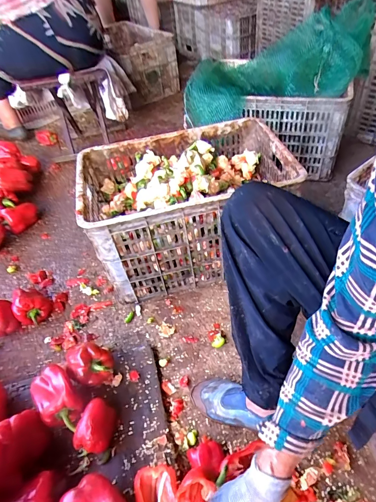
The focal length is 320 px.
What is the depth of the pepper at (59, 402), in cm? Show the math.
Endpoints: (40, 373), (74, 431)
Real size ≈ 14.0 cm
Size in pixels = √((74 - 40)² + (431 - 373)²) = 67 px
Distance from the camera = focal length · real size / size in pixels = 320 · 14.0 / 67 = 66.9 cm
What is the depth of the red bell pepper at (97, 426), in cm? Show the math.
Endpoints: (103, 399), (85, 453)
Real size ≈ 11.3 cm
Size in pixels = √((103 - 85)² + (453 - 399)²) = 57 px
Distance from the camera = focal length · real size / size in pixels = 320 · 11.3 / 57 = 63.4 cm
